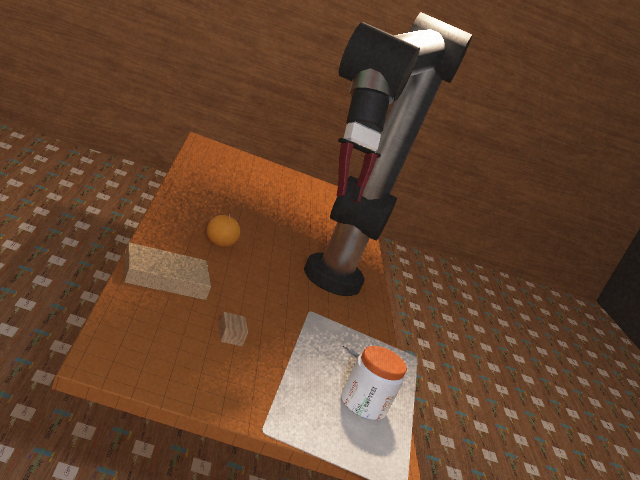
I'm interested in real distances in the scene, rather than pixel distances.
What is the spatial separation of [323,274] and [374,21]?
2.308m

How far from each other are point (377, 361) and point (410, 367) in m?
0.267

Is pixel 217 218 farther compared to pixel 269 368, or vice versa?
pixel 217 218

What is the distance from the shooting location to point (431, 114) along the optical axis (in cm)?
402.8

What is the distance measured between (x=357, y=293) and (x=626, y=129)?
2.959 m

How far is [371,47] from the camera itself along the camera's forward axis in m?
1.420

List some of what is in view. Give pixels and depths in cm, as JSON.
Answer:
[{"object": "box", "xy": [166, 271], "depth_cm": 151.5}, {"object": "jar", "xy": [374, 383], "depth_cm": 134.9}]

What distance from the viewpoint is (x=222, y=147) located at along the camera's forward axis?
7.851 ft

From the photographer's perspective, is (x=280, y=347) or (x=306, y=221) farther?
(x=306, y=221)

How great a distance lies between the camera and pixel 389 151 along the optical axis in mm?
1687

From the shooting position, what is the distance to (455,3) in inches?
149.27

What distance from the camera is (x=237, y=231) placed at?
1.758m

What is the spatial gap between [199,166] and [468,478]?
1351 mm

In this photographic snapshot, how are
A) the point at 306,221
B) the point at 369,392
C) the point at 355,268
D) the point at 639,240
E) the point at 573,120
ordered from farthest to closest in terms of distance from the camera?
the point at 639,240 > the point at 573,120 > the point at 306,221 > the point at 355,268 > the point at 369,392

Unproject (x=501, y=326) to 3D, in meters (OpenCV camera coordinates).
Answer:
(0.881, 0.420, 3.824)

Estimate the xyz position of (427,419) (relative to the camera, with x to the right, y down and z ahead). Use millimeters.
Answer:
(385, 643, 2820)

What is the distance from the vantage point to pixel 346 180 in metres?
1.413

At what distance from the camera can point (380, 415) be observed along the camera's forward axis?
138.2 cm
